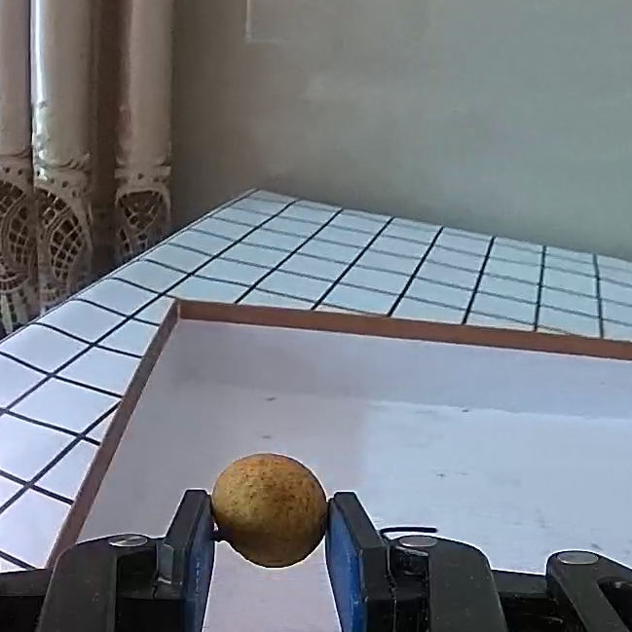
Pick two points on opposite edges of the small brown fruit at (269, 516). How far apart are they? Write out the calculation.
True size ≈ 2.3 cm
Opposite edges: (269, 453), (269, 568)
Size in the image = 568 - 453 = 115 px
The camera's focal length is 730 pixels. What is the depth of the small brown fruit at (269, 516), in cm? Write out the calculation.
Depth = focal length × true size / size in the image = 730 × 2.3 / 115 = 14.6 cm
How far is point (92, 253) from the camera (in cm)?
68.2
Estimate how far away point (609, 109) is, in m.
0.574
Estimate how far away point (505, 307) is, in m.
0.492
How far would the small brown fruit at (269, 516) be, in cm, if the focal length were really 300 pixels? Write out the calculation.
Depth = focal length × true size / size in the image = 300 × 2.3 / 115 = 6.0 cm
